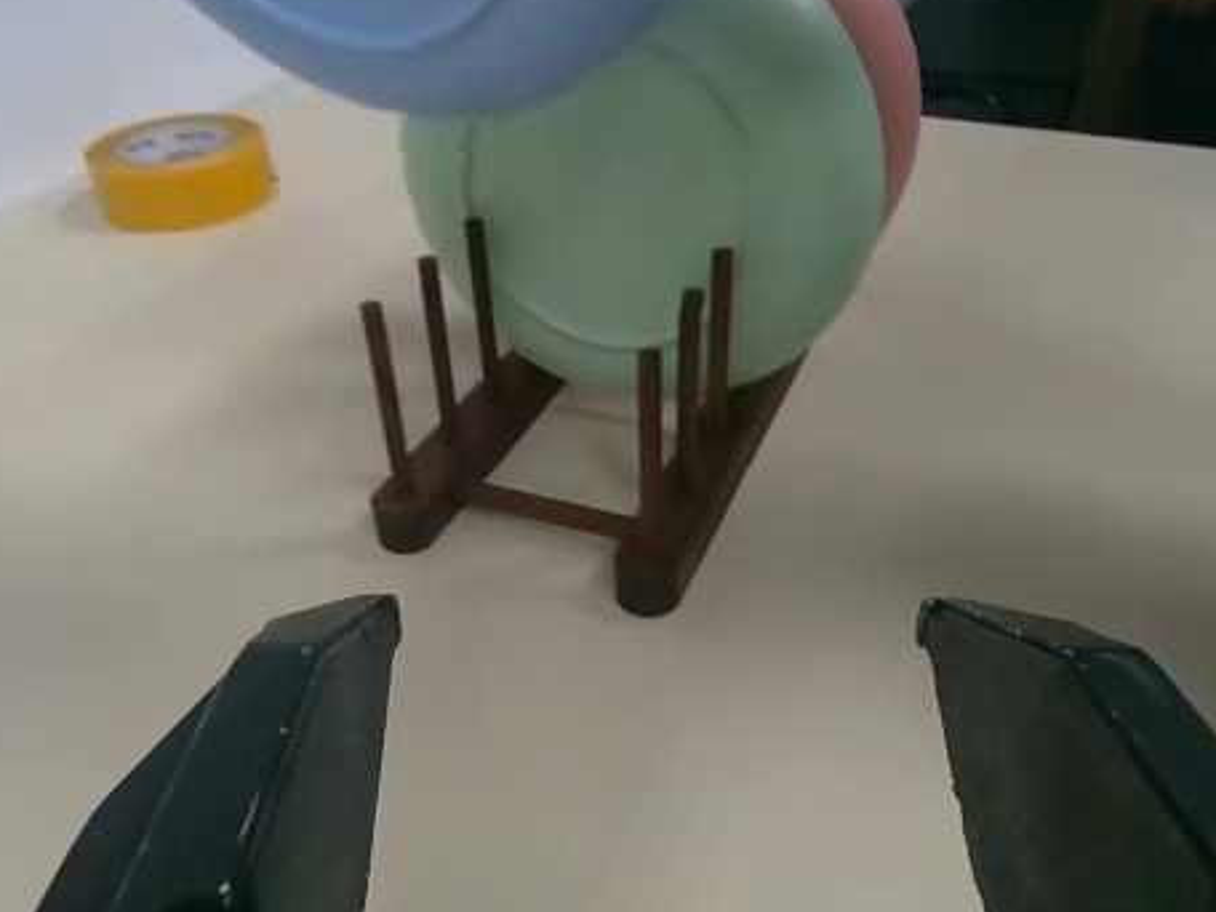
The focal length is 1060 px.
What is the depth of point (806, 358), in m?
0.445
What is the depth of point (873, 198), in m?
0.325
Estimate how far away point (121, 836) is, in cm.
6.5
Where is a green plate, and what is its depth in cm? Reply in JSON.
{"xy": [729, 134], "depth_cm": 31.8}
